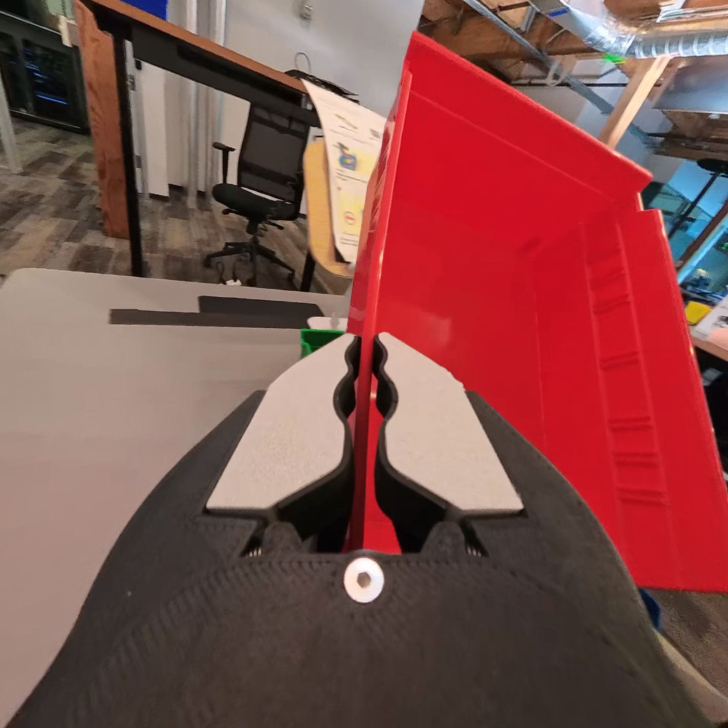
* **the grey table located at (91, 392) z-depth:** 38.0 centimeters.
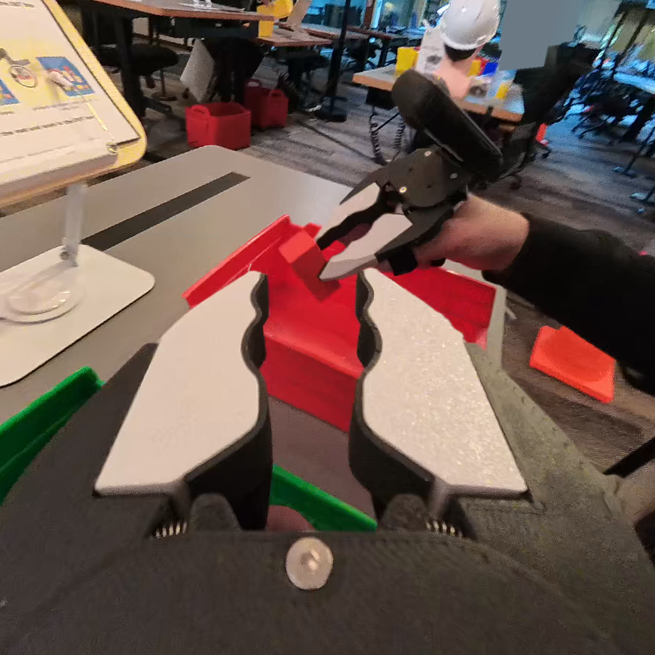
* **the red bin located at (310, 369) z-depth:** 33.1 centimeters.
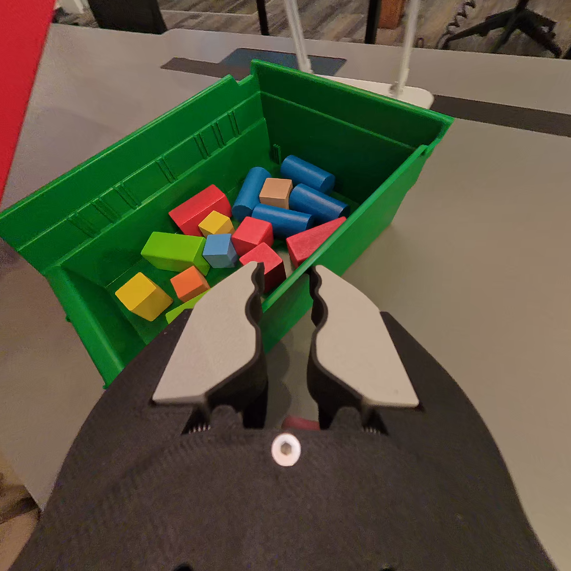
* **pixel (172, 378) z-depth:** 6.7 centimeters.
